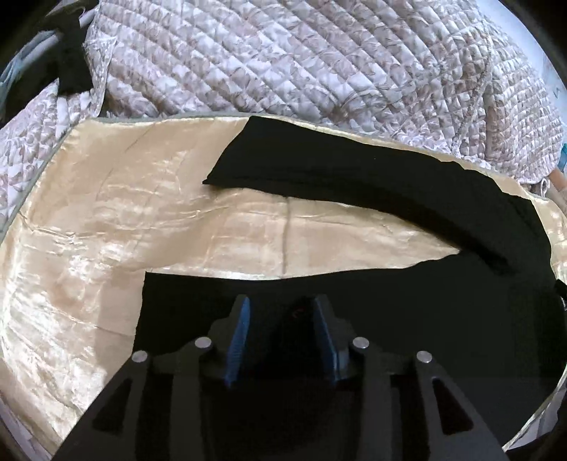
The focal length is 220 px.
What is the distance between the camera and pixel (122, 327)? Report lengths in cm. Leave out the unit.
11.5
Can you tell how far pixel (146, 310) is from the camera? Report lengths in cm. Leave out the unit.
12.1
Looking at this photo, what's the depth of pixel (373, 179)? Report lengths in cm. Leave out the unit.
19.8
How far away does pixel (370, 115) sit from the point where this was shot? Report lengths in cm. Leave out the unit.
31.3
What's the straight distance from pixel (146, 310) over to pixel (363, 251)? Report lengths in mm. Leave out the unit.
165
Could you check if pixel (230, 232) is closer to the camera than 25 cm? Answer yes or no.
Yes
